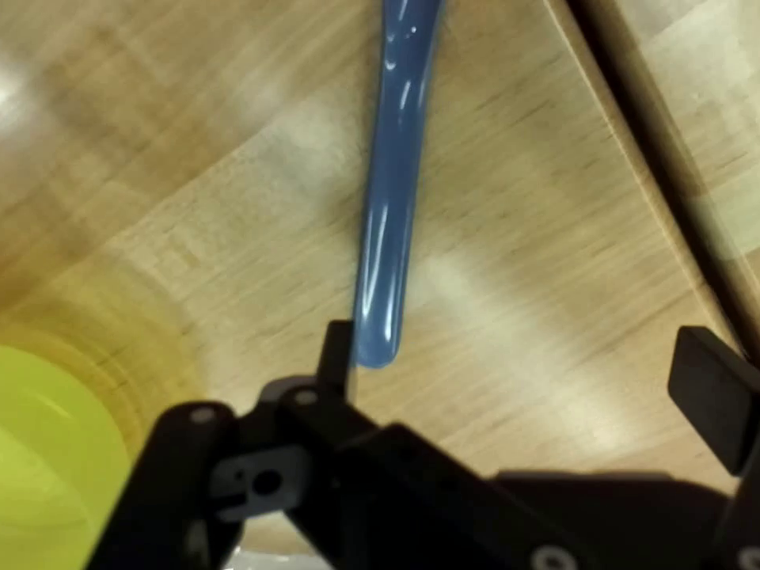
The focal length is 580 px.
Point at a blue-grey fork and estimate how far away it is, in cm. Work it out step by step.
Position in the image: (373, 305)
Edges: (368, 180), (416, 184)
Apparent span = √((416 - 368)² + (184 - 180)²) = 48 px
Real span ≈ 1.5 cm
Depth = focal length · real span / apparent span = 580 · 1.5 / 48 = 18.1 cm
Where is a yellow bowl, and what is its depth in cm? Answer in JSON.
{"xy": [10, 489], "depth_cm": 23.0}
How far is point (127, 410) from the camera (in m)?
0.228
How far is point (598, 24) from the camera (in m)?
0.175
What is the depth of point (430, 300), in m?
0.206
